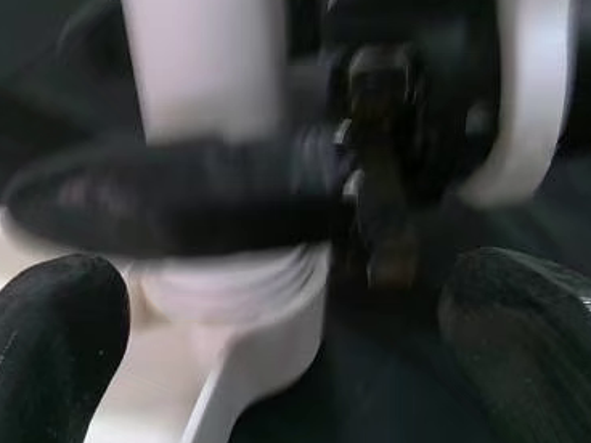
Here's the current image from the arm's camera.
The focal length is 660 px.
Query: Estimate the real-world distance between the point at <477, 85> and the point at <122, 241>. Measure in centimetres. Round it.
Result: ~8 centimeters
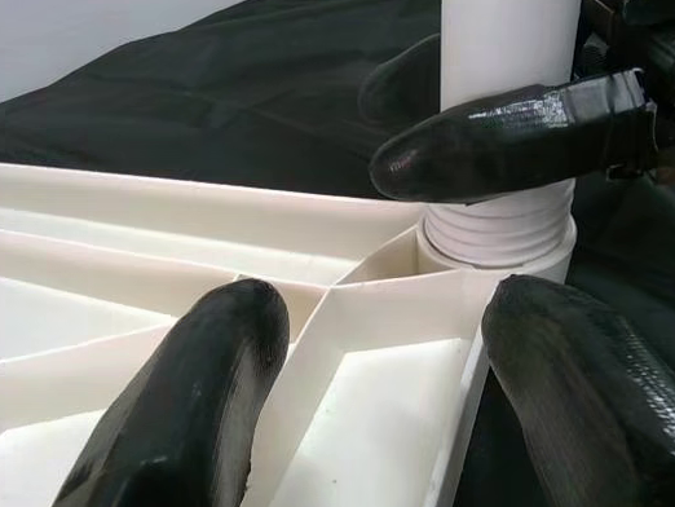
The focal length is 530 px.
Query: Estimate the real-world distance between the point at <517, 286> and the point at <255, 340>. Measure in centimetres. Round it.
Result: ~4 centimeters
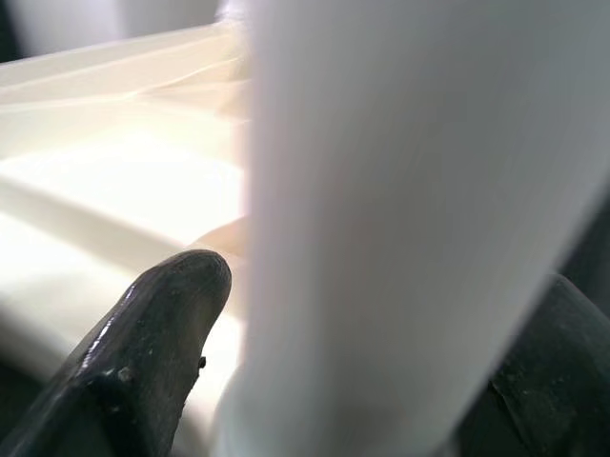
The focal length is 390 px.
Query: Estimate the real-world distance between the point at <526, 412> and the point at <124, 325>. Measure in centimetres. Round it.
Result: ~7 centimeters
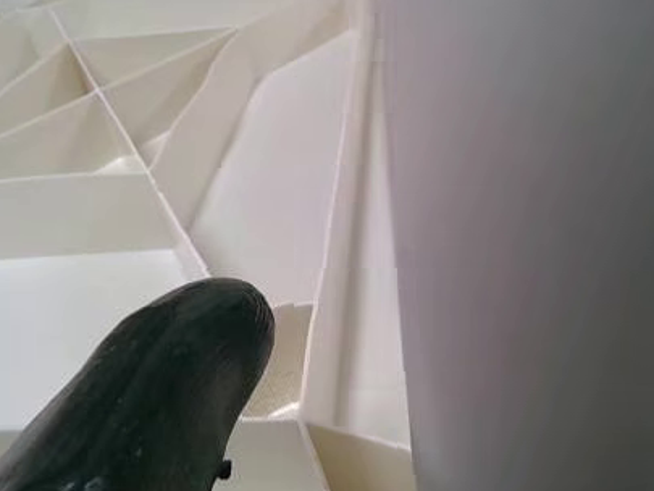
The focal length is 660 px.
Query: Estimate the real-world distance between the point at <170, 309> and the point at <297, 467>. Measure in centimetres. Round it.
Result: ~5 centimeters
